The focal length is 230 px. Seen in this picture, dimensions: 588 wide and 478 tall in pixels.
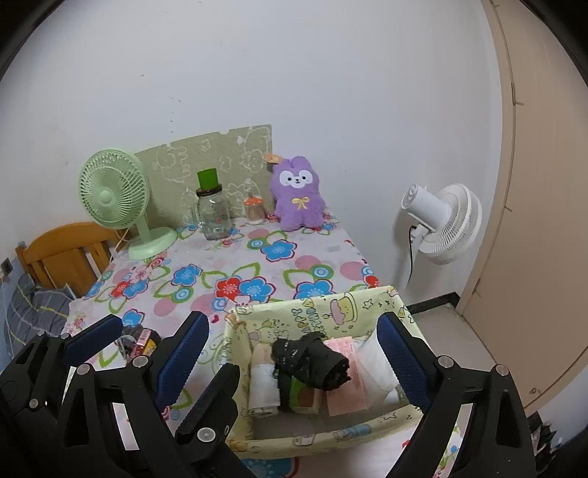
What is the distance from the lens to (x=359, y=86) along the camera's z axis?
546 millimetres

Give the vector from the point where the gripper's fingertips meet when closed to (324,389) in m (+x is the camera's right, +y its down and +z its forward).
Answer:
(0.028, 0.085, 0.045)

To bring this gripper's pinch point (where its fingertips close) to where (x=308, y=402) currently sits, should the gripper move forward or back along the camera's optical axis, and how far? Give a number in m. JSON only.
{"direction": "forward", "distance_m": 0.061}

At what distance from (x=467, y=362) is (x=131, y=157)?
1.613 m

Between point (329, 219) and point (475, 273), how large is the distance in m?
0.996

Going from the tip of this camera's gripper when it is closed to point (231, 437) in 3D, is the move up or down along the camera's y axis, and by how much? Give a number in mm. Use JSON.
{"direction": "down", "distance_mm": 106}

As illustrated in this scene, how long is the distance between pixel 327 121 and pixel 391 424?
2.354 feet

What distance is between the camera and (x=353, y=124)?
616 millimetres

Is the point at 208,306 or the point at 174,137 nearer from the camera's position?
the point at 208,306

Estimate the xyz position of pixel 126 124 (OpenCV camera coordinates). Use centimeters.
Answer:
(-53.3, -41.0, 49.4)

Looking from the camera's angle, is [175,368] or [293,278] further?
[293,278]

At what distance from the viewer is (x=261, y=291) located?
413mm

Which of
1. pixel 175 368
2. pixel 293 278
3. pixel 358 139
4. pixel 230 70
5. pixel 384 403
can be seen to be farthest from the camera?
pixel 358 139

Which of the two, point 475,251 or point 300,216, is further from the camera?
point 475,251

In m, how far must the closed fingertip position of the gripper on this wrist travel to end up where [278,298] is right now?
0.271

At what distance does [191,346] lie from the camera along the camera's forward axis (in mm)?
90

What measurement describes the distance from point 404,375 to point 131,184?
0.581 meters

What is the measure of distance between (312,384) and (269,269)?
30.5cm

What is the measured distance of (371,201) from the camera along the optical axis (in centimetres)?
76.2

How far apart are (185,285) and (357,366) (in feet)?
1.237

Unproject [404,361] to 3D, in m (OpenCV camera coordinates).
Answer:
(0.047, 0.045, 0.078)

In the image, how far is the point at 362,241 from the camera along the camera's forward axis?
2.768 feet

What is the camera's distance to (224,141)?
1.967ft

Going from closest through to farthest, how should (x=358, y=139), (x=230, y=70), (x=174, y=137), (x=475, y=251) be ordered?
(x=230, y=70) < (x=174, y=137) < (x=358, y=139) < (x=475, y=251)

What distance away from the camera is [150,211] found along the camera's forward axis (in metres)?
0.666

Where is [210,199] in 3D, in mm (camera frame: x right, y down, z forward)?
(-211, -136, 546)

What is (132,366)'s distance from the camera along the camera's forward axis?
62mm
